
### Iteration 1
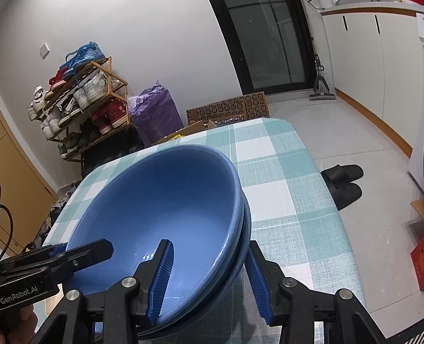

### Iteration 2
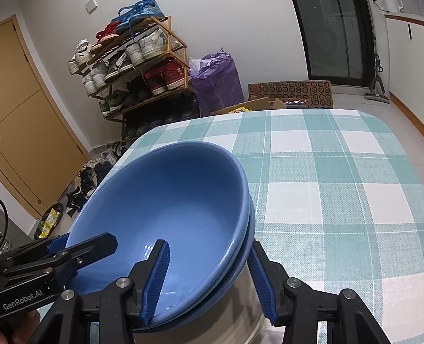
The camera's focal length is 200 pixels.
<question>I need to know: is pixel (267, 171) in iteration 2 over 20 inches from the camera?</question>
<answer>no</answer>
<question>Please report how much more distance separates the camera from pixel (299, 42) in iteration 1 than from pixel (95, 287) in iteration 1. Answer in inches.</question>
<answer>My estimate is 48.5 inches.</answer>
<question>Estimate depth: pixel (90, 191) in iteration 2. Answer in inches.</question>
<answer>Around 49.1 inches.</answer>
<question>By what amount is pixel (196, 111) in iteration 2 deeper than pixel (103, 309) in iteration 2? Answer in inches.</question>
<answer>39.9 inches behind.</answer>
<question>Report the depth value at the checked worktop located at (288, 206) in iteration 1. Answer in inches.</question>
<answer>I'd say 10.0 inches.</answer>
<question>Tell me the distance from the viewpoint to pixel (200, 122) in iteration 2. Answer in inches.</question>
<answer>Depth: 20.1 inches.</answer>
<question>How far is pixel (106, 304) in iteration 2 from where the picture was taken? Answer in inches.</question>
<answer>Close to 2.1 inches.</answer>
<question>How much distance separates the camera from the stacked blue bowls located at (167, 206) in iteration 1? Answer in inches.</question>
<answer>8.1 inches from the camera.</answer>
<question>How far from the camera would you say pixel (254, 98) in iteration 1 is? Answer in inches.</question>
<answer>Maybe 42.9 inches.</answer>
